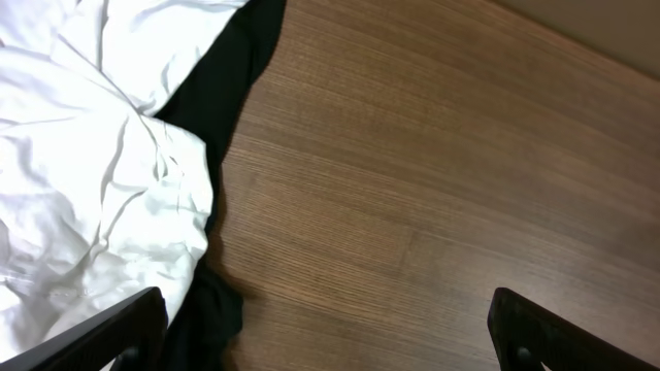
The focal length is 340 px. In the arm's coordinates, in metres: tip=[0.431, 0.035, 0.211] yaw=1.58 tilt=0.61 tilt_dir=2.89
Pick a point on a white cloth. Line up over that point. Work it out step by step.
White cloth: pixel (84, 155)
Going straight down, the gripper lands at: (287, 252)
Gap right in the picture ≈ -0.160 m
Gap up in the picture ≈ 0.076 m
Picture right, in the arm's axes = (cos(yaw), sin(yaw)) = (cos(1.58), sin(1.58)) = (-0.009, 1.000)
Picture up, in the arm's axes = (-sin(yaw), cos(yaw)) = (-1.000, -0.009)
Move = gap right × picture right + gap up × picture up = -0.160 × (-0.009, 1.000) + 0.076 × (-1.000, -0.009) = (-0.075, -0.161) m
New position = tip + move = (0.431, 0.035) + (-0.075, -0.161) = (0.356, -0.126) m
Length of the move = √((-0.075)² + (-0.161)²) = 0.178 m
Lined up already (within 0.02 m)? 0.178 ≥ 0.02, so no
